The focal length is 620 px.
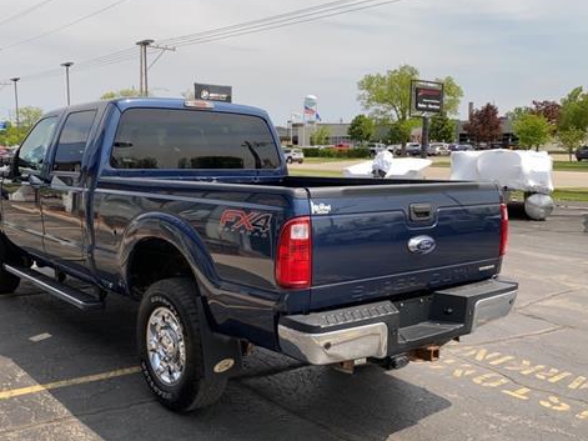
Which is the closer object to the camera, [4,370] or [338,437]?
[338,437]

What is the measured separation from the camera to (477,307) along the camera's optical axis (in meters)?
3.86

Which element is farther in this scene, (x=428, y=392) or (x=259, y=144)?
(x=259, y=144)

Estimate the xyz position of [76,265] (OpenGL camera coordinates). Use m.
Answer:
(-1.86, -0.38, -5.23)

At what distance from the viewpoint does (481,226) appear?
4.13 m

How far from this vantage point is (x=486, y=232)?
418 centimetres

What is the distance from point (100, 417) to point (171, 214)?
141 cm

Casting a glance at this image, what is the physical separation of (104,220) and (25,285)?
387 cm

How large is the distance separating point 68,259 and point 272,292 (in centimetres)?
284

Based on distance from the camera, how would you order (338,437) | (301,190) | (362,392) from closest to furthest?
(301,190) → (338,437) → (362,392)

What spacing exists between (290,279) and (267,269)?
143 millimetres

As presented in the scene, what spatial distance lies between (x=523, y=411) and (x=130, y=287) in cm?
284

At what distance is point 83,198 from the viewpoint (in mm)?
4883

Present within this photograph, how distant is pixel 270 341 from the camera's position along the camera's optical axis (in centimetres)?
333

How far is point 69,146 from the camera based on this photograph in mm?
5328

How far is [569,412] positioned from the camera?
166 inches

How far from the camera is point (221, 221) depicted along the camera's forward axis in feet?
11.4

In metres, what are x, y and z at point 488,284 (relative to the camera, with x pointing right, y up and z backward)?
(1.29, -0.43, -4.22)

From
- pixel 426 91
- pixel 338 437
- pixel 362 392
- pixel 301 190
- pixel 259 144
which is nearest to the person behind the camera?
pixel 301 190

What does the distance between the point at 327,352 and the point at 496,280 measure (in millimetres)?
1777

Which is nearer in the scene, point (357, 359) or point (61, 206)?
point (357, 359)

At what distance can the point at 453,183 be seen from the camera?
13.3ft

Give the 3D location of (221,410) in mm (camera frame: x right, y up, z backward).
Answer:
(-484, -1269, -4113)
